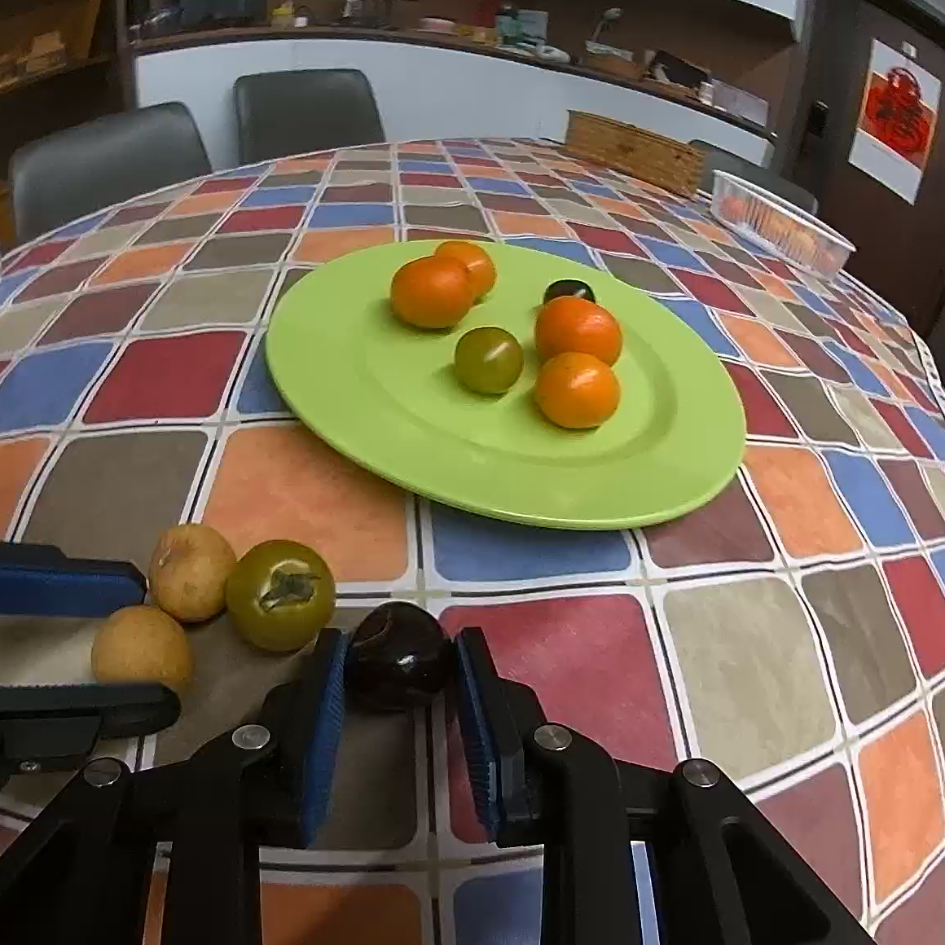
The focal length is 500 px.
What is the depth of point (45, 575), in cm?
9.9
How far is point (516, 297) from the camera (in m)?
0.259
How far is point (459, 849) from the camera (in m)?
0.099
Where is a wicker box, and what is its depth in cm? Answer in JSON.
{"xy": [634, 162], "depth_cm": 65.2}
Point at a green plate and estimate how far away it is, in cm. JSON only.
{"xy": [393, 419], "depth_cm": 17.3}
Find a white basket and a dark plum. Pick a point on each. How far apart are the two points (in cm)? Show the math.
White basket: pixel (780, 223), depth ≈ 47.2 cm
Dark plum: pixel (399, 657), depth ≈ 11.0 cm
Offset across the image ≈ 69.3 cm
Depth offset = 47.2 - 11.0 = 36.2 cm
Total distance = sqrt(offset across the image^2 + depth offset^2) = sqrt(69.3^2 + 36.2^2) = 78.2 cm
